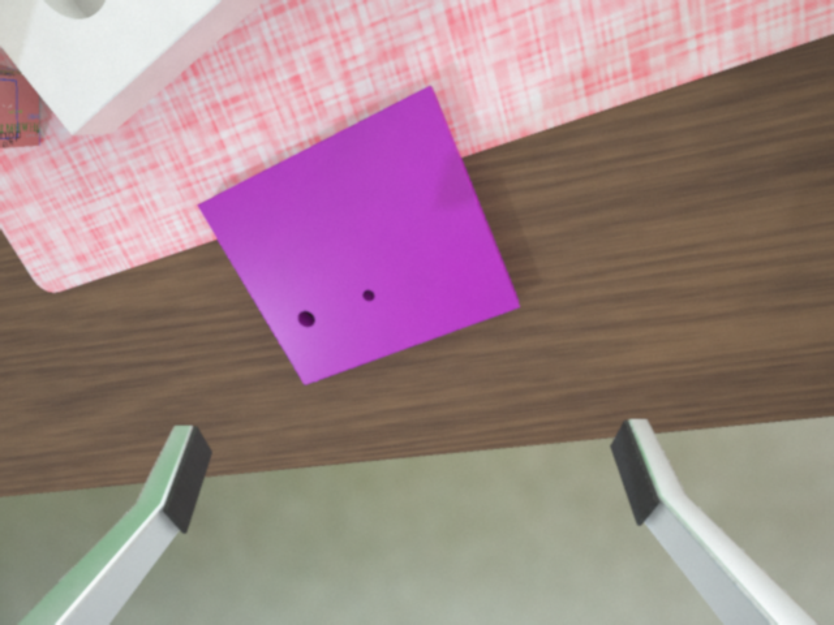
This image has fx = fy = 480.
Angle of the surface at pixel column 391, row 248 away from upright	90°
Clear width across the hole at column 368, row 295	0.5cm
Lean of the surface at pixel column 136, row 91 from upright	0°
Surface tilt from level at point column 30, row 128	90°
